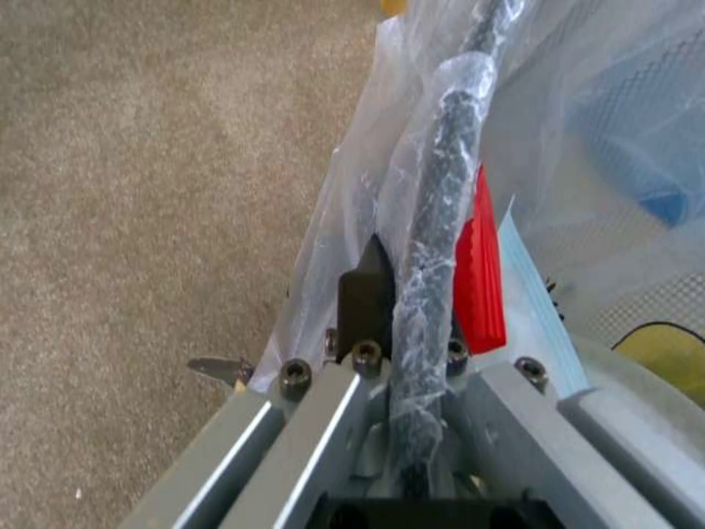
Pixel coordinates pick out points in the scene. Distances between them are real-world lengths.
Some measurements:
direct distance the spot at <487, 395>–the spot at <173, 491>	6.9 cm.
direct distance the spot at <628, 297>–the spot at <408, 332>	20.0 cm.
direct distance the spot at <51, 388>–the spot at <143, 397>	7.3 cm.
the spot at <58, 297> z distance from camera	33.0 cm.
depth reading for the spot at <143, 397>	32.6 cm.
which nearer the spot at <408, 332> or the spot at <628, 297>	The spot at <408, 332>.
